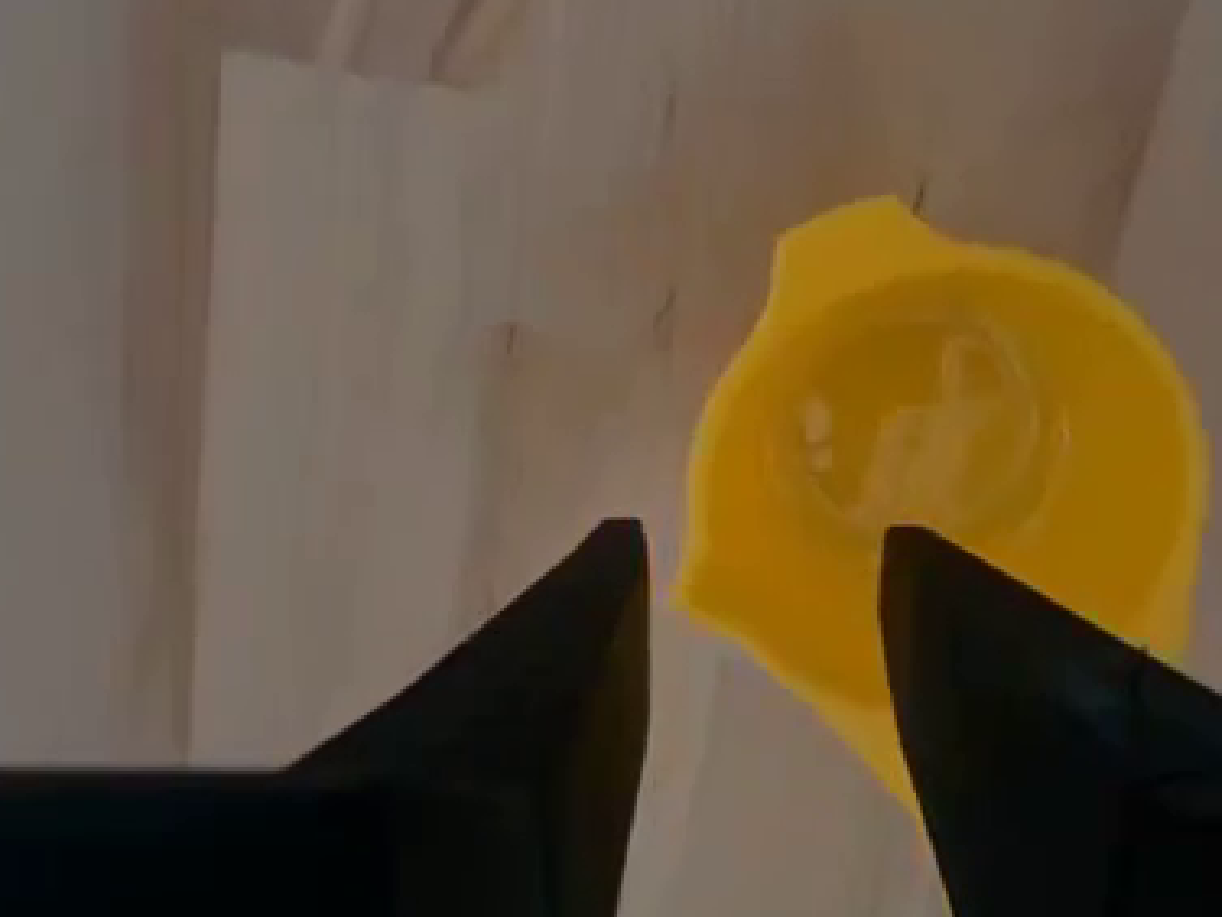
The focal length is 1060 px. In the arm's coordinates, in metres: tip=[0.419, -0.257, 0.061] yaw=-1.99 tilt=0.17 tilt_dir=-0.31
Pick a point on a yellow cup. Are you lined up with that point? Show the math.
Yellow cup: pixel (947, 395)
Going straight down, the gripper lands at: (769, 493)
Offset right in the picture ≈ 0.025 m
Offset up in the picture ≈ 0.012 m
Picture right, in the arm's axes = (cos(yaw), sin(yaw)) = (cos(-1.99), sin(-1.99)) = (-0.407, -0.913)
Picture up, in the arm's axes = (-sin(yaw), cos(yaw)) = (0.913, -0.407)
Move = offset right · picture right + offset up · picture up = 0.025 · (-0.407, -0.913) + 0.012 · (0.913, -0.407) = (0.001, -0.028) m
Target = tip + move = (0.419, -0.257) + (0.001, -0.028) = (0.420, -0.285) m
Length of the move = √(0.001² + (-0.028)²) = 0.028 m
Lined up (within 0.02 m)? 0.028 ≥ 0.02, so no
